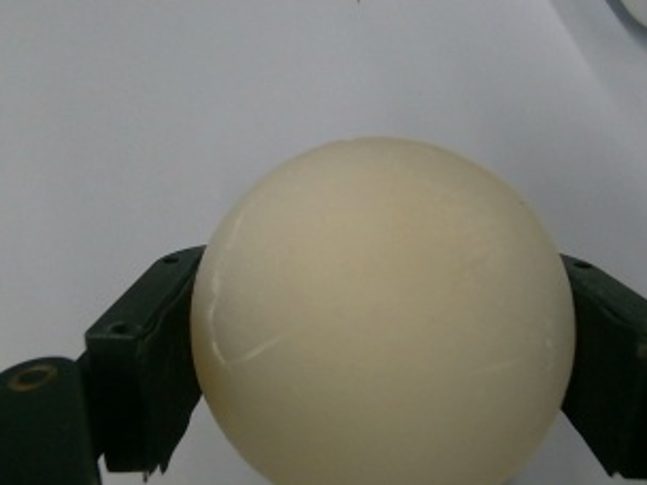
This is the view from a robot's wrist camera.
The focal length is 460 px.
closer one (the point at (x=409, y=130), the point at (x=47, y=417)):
point at (x=47, y=417)
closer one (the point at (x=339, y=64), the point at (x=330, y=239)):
point at (x=330, y=239)
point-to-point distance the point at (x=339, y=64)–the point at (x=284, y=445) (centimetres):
13
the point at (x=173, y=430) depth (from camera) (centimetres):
7
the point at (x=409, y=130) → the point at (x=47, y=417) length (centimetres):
13
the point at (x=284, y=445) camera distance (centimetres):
6
